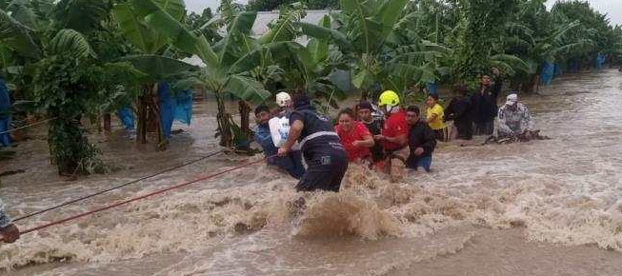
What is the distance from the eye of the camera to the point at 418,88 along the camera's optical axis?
1469 cm

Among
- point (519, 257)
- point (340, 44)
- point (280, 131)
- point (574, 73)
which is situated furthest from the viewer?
point (574, 73)

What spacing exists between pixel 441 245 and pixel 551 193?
2588mm

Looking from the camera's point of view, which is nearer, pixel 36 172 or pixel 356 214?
pixel 356 214

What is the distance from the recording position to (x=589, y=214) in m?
6.97

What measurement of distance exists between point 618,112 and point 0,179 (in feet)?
52.3

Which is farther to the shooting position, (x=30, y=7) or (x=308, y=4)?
(x=308, y=4)

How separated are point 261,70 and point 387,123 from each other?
3.99 m

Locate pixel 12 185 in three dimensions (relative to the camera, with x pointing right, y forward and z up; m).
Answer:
(-4.84, 10.37, -0.77)

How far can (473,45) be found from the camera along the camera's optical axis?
18912 millimetres

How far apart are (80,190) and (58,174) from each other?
1.38 m

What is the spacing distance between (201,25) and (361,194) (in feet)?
25.0

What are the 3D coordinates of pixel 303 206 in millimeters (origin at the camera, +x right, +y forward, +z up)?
(-82, 6839, -758)

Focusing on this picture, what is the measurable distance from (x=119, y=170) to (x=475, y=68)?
11.8 m

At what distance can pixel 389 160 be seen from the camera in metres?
9.54

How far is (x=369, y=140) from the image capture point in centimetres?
808

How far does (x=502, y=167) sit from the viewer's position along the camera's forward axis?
9.89 metres

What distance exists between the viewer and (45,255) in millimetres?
6422

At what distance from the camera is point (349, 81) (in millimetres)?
24446

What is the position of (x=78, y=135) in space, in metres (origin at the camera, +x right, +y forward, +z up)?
(-3.82, 10.44, 0.03)

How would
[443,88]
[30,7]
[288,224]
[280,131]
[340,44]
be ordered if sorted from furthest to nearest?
[443,88] > [340,44] > [30,7] > [280,131] > [288,224]

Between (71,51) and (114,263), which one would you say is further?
(71,51)

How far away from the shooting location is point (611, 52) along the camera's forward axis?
173 ft
